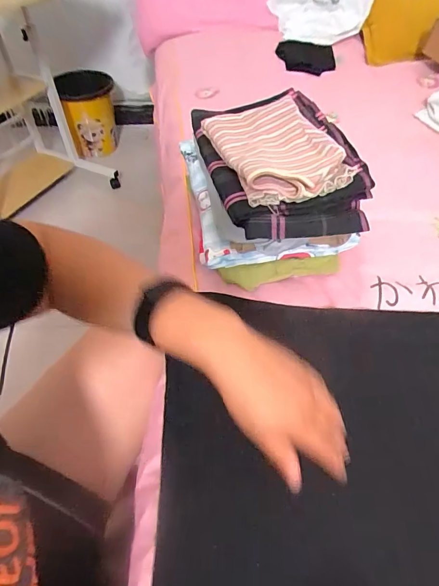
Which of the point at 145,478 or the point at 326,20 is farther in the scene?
the point at 326,20

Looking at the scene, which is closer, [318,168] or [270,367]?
[270,367]

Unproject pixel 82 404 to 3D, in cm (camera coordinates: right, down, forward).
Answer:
(-16.3, 13.3, 44.1)

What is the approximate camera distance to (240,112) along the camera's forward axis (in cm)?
55.1

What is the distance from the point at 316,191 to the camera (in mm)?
456

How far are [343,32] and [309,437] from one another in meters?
1.25

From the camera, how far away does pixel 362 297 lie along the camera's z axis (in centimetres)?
53.3

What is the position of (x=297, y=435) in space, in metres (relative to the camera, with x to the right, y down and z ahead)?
(0.065, 0.119, 0.309)

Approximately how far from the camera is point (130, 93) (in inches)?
63.82

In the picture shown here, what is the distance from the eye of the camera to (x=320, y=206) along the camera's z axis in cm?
47.0

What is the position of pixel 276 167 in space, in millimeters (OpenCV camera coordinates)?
(71, -157, 463)

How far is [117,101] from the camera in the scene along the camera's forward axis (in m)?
1.70

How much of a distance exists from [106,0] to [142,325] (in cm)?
139.9

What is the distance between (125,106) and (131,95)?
90mm

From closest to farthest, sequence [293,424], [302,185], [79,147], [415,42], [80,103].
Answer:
[293,424]
[302,185]
[415,42]
[80,103]
[79,147]

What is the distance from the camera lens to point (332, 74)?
1044mm

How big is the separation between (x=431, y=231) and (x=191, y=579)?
2.015ft

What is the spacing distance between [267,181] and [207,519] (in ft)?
1.25

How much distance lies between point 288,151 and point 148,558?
496 mm

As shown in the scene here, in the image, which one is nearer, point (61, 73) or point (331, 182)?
point (331, 182)

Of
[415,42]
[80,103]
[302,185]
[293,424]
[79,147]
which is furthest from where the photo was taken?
[79,147]

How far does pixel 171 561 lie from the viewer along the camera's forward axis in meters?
0.36

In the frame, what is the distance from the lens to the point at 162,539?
0.37m
